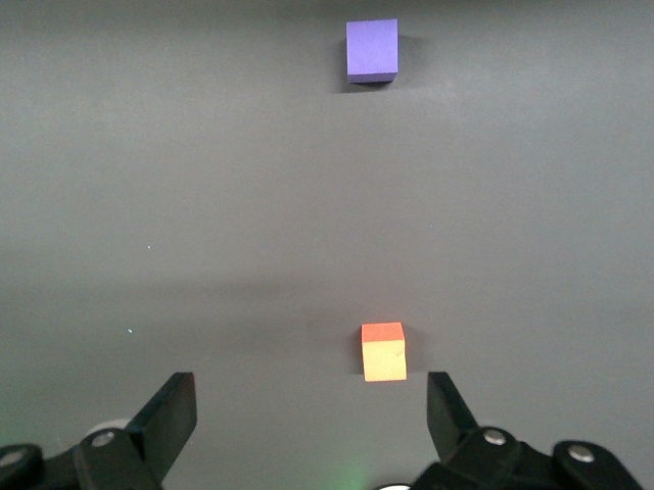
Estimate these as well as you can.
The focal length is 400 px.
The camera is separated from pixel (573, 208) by 0.56 m.
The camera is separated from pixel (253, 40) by 0.54 m.
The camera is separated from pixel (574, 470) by 0.09 m.
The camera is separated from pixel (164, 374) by 0.67 m.
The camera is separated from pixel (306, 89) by 0.55 m.
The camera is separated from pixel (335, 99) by 0.55 m.
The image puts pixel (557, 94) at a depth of 0.53 m.
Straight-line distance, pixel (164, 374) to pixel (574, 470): 0.69 m.
